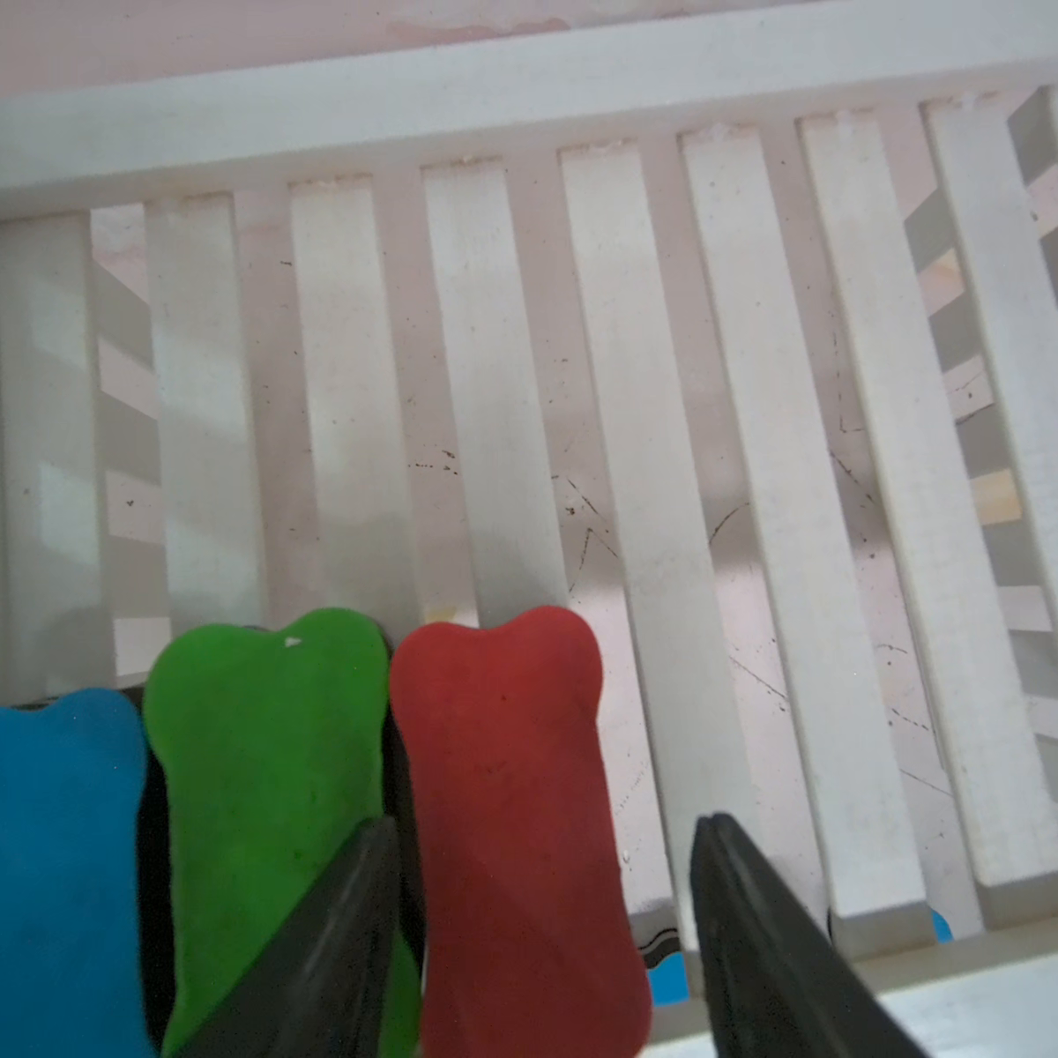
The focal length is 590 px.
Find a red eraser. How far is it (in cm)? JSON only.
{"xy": [536, 972], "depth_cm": 9.6}
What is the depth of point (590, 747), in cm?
10.1
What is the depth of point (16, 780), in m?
0.098
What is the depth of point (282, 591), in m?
0.126
